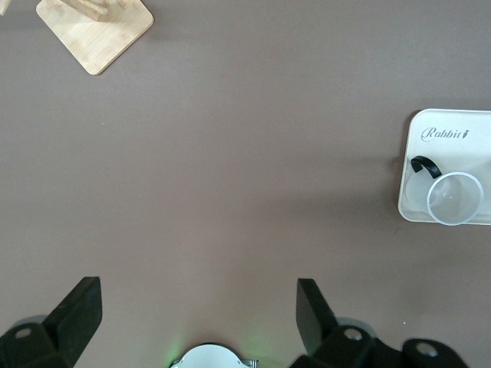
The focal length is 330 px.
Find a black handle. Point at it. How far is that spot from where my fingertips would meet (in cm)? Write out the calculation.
Where the fingertips would meet: pixel (198, 296), depth ≈ 16.4 cm
Black handle: pixel (419, 163), depth ≈ 59.1 cm
Forward = object depth - fingertip depth = 59.1 - 16.4 = 42.7 cm
Right of the fingertips ≈ 36.9 cm
Down from the fingertips ≈ -7.7 cm
Distance = √(forward² + right² + down²) = √(42.7² + 36.9² + (-7.7)²) = 57.0 cm
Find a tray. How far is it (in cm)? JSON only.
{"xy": [452, 137], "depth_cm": 63.0}
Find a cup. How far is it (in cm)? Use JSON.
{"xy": [450, 197], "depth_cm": 62.1}
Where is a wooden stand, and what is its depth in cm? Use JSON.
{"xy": [92, 9], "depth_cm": 51.5}
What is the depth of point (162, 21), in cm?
61.1
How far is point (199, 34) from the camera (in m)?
0.614
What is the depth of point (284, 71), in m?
0.621
